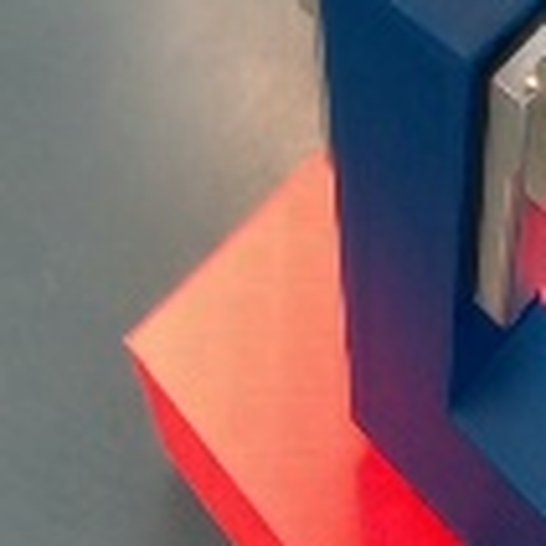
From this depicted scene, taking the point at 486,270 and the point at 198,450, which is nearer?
the point at 486,270

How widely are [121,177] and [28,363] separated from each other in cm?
6.6

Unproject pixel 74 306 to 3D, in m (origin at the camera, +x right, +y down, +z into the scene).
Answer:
(-0.068, 0.010, 0.297)

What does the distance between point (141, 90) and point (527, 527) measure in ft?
0.765

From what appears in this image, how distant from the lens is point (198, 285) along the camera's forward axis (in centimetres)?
22.9

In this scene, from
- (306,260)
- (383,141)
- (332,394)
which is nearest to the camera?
(383,141)

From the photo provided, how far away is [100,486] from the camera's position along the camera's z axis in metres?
0.263

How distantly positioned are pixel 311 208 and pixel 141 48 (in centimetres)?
14.4

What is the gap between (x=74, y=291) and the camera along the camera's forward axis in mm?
300

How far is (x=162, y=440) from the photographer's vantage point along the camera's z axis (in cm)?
26.8

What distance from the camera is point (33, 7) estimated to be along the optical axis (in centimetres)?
37.1

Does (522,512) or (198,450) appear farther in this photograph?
(198,450)

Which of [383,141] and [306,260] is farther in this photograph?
[306,260]

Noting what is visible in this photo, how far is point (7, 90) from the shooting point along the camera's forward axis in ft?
1.145

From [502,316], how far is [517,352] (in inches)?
1.09

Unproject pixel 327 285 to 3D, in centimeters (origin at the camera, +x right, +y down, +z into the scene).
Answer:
(1.5, 0.3, 22.3)

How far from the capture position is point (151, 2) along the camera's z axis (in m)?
0.366

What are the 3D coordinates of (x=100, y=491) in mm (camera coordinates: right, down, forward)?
(-54, 53, 262)

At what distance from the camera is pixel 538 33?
118 mm

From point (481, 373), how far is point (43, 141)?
0.724 feet

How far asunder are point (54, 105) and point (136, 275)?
0.076 meters

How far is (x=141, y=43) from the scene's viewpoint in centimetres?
35.5

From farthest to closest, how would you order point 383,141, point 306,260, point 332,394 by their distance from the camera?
point 306,260, point 332,394, point 383,141
